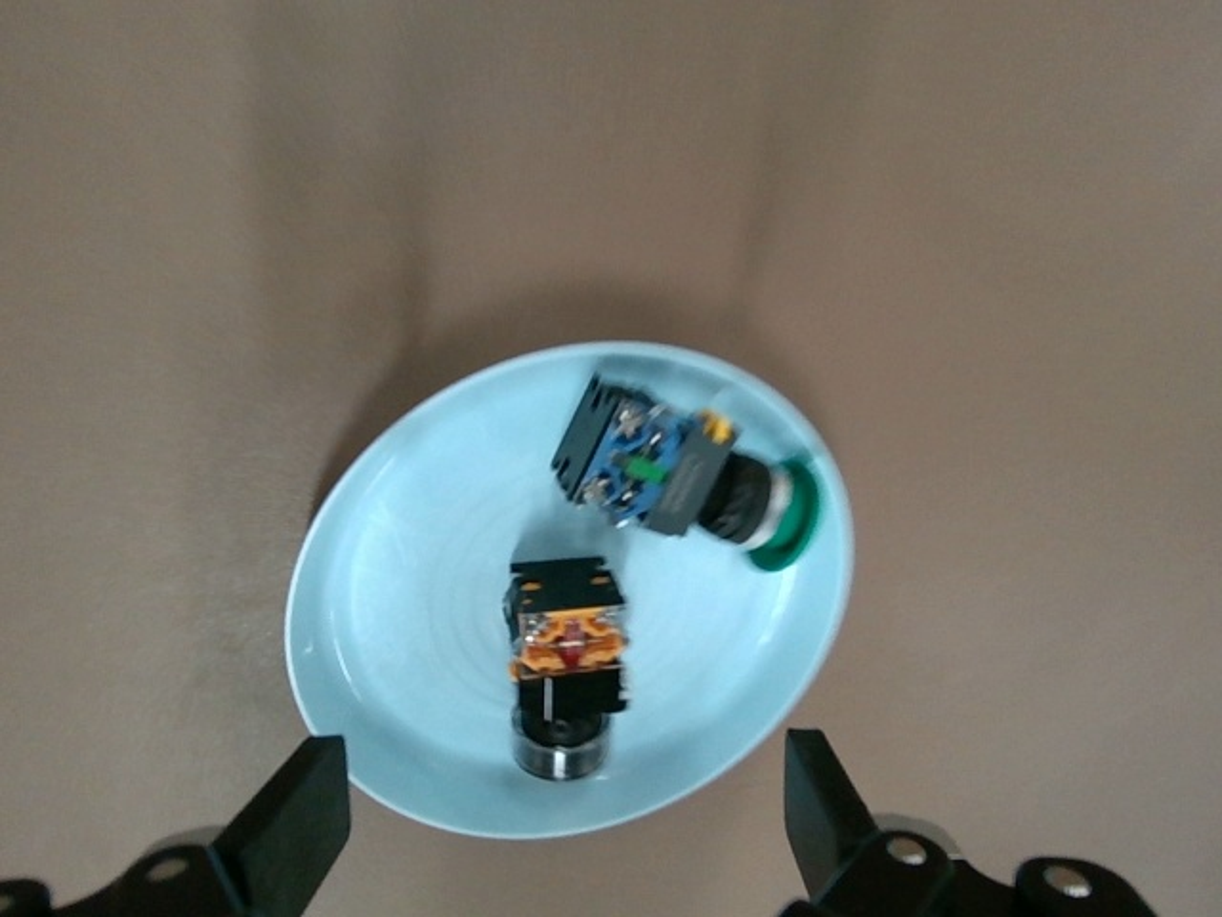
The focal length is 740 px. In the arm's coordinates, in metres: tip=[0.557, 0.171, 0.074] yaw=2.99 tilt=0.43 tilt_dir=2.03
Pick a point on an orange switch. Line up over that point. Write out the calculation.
Orange switch: at (566, 661)
Going straight down, the gripper lands at: (518, 563)
Gap right in the picture ≈ 0.010 m
Gap up in the picture ≈ -0.024 m
Picture right, in the arm's axes = (cos(yaw), sin(yaw)) = (cos(2.99), sin(2.99)) = (-0.989, 0.151)
Picture up, in the arm's axes = (-sin(yaw), cos(yaw)) = (-0.151, -0.989)
Move = gap right * picture right + gap up * picture up = 0.010 * (-0.989, 0.151) + (-0.024) * (-0.151, -0.989) = (-0.006, 0.025) m
New position = tip + move = (0.557, 0.171) + (-0.006, 0.025) = (0.551, 0.196) m
Length of the move = sqrt((-0.006)^2 + 0.025^2) = 0.026 m
Lined up before the move (within 0.02 m)? 0.026 >= 0.02, so no
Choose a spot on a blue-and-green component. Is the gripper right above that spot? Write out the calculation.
Blue-and-green component: at (671, 470)
Going straight down, the gripper lands at: (518, 563)
Gap right in the picture ≈ 0.042 m
Gap up in the picture ≈ 0.037 m
Picture right, in the arm's axes = (cos(yaw), sin(yaw)) = (cos(2.99), sin(2.99)) = (-0.989, 0.151)
Picture up, in the arm's axes = (-sin(yaw), cos(yaw)) = (-0.151, -0.989)
Move = gap right * picture right + gap up * picture up = 0.042 * (-0.989, 0.151) + 0.037 * (-0.151, -0.989) = (-0.047, -0.030) m
New position = tip + move = (0.557, 0.171) + (-0.047, -0.030) = (0.510, 0.141) m
Length of the move = sqrt((-0.047)^2 + (-0.030)^2) = 0.056 m
Lined up (within 0.02 m)? 0.056 >= 0.02, so no
